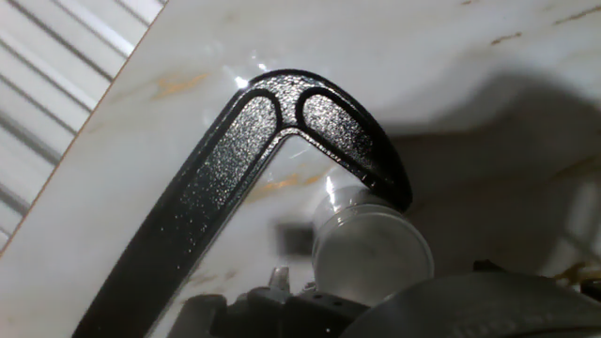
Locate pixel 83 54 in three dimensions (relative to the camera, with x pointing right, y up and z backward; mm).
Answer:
(-155, 80, -296)

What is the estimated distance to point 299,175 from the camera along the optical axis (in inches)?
11.94

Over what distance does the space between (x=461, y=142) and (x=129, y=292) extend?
0.840ft

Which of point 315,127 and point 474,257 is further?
point 474,257

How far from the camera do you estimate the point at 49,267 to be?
12.27 inches

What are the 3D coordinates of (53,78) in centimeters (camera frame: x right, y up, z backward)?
(-17.6, 6.5, -29.8)

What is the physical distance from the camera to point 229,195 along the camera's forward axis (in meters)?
0.292

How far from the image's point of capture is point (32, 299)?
0.315 meters

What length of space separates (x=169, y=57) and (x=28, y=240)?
0.169m

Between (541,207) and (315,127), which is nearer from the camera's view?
(315,127)

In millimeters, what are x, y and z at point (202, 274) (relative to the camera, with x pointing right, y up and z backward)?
(-76, -76, -311)

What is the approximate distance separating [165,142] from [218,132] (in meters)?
0.043

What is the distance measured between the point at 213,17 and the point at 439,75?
0.160m

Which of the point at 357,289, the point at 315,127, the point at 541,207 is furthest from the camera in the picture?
the point at 541,207

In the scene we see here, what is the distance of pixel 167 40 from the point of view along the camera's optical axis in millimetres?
293

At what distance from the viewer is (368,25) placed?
0.955 ft

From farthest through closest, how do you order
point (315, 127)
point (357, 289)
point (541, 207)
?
point (541, 207) → point (315, 127) → point (357, 289)

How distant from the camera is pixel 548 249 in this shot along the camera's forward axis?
1.014 ft

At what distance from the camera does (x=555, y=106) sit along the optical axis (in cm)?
29.7

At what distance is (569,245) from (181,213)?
0.278m

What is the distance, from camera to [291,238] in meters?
0.309

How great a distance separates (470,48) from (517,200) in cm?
11.3
